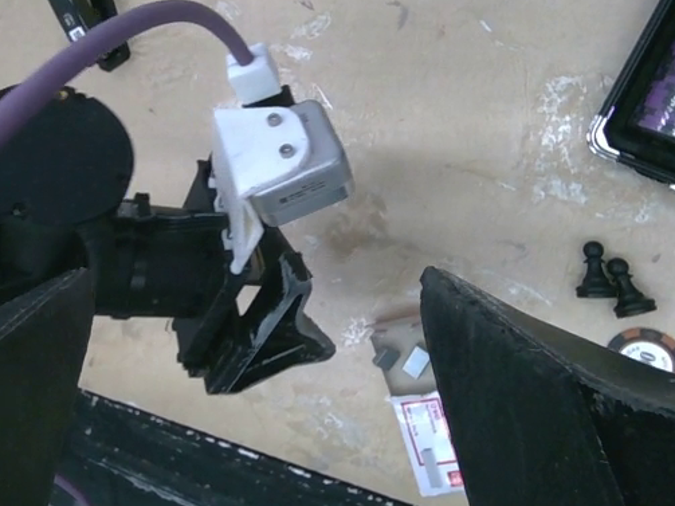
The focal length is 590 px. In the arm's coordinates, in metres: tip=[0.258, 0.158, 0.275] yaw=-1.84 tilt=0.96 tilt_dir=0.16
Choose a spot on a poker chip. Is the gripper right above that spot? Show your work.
Poker chip: at (643, 344)
Spot straight below the gripper: (464, 262)
Offset right in the image ≈ 0.097 m
Offset up in the image ≈ -0.045 m
Image right, in the arm's axes = (cos(yaw), sin(yaw)) = (cos(-1.84), sin(-1.84)) = (-0.266, -0.964)
Image up, in the arm's axes = (-sin(yaw), cos(yaw)) = (0.964, -0.266)
Move = offset right · image right + offset up · image up = 0.097 · (-0.266, -0.964) + (-0.045) · (0.964, -0.266) = (-0.069, -0.082) m
New position = tip + move = (0.258, 0.158) + (-0.069, -0.082) = (0.189, 0.076) m
Length of the move = √((-0.069)² + (-0.082)²) = 0.107 m
Lined up (within 0.02 m)? 0.107 ≥ 0.02, so no
